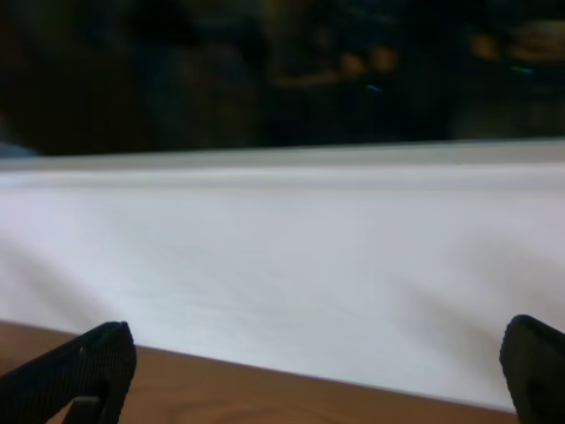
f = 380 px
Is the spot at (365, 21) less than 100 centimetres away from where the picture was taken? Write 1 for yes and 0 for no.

1

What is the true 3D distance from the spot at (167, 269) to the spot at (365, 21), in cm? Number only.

54.9

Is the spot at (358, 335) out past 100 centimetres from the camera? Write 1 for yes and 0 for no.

0

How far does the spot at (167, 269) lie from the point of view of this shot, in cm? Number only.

59.8

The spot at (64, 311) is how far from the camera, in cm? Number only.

79.2

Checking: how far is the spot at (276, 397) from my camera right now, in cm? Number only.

60.9

